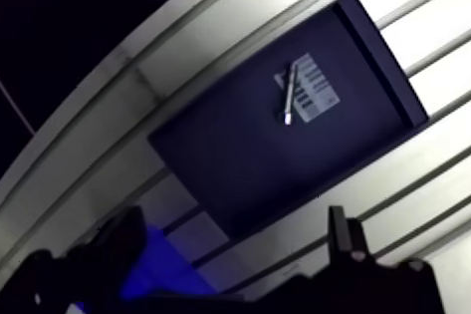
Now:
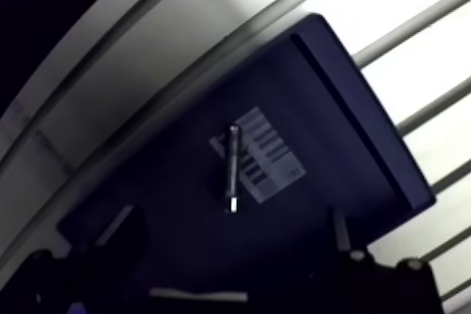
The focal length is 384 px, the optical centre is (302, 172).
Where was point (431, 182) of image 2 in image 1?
[428, 113]
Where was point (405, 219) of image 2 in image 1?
[408, 138]
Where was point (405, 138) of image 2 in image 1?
[410, 79]
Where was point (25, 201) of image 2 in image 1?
[113, 127]
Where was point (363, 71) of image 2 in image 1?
[382, 32]
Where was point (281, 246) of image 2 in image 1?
[319, 158]
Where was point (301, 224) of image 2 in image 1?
[334, 140]
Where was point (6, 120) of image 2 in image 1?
[109, 59]
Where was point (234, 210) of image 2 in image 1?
[288, 123]
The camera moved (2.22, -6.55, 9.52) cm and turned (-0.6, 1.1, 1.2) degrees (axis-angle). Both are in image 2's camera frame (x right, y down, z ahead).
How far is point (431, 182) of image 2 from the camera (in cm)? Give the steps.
In image 1: (428, 113)
Lens distortion: too large to triangulate
Depth by eye ≈ 24.2 cm
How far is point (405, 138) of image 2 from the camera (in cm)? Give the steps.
In image 1: (410, 79)
Lens distortion: too large to triangulate
Depth by eye ≈ 22.9 cm
